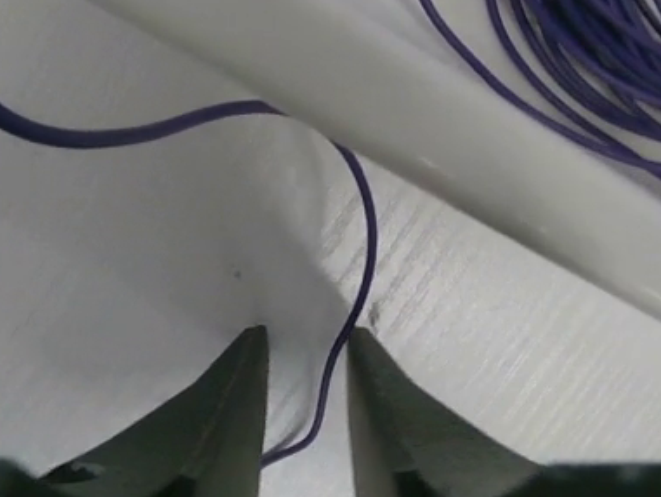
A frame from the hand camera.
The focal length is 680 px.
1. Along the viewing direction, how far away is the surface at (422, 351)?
15.9 cm
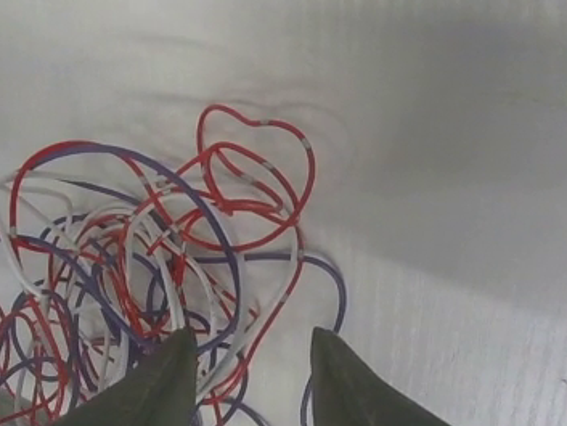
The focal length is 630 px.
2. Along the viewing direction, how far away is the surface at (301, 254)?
18.6 cm
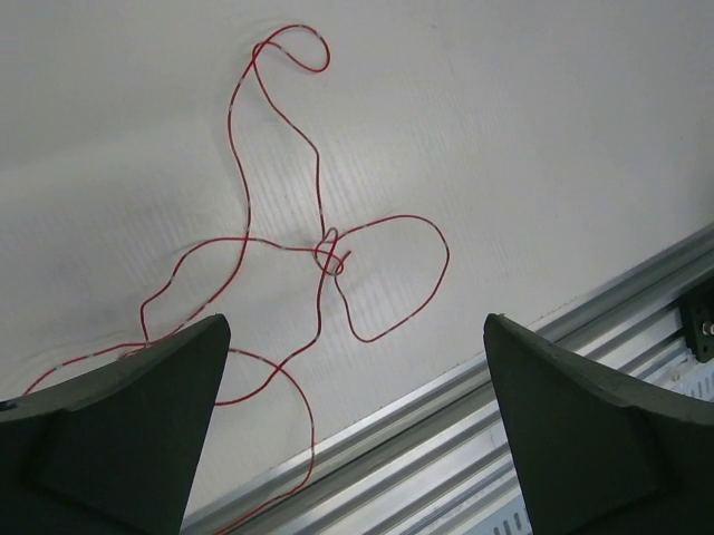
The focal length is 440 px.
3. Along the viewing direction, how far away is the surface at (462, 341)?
31.7 cm
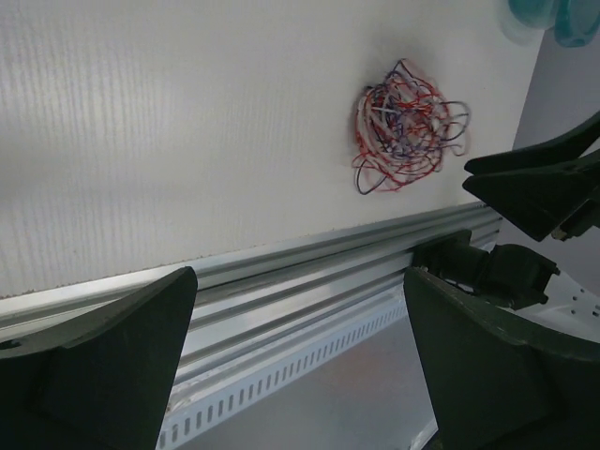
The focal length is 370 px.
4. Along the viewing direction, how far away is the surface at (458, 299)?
10.4 cm
